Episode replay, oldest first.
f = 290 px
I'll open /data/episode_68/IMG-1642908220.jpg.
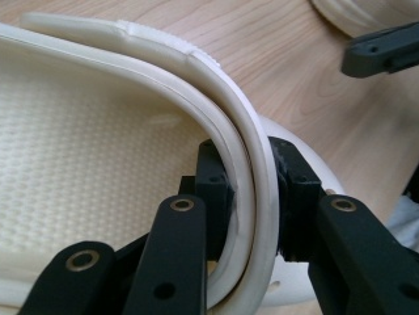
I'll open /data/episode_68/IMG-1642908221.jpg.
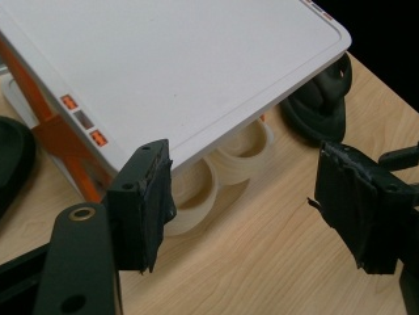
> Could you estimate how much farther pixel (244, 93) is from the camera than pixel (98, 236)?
I'd say 12.3 cm.
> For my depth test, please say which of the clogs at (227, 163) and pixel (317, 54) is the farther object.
The clogs at (227, 163) sits farther back.
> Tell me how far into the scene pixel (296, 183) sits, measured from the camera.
It's roughly 36.9 cm from the lens.
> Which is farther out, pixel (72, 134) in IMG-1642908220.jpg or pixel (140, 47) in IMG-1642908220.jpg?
Pixel (72, 134) in IMG-1642908220.jpg, by depth.
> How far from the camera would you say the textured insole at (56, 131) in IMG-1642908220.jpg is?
Roughly 12.6 cm.
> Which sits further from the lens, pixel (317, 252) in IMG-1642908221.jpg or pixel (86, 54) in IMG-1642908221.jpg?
Pixel (317, 252) in IMG-1642908221.jpg, by depth.
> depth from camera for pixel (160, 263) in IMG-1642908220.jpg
5.4 cm or so.
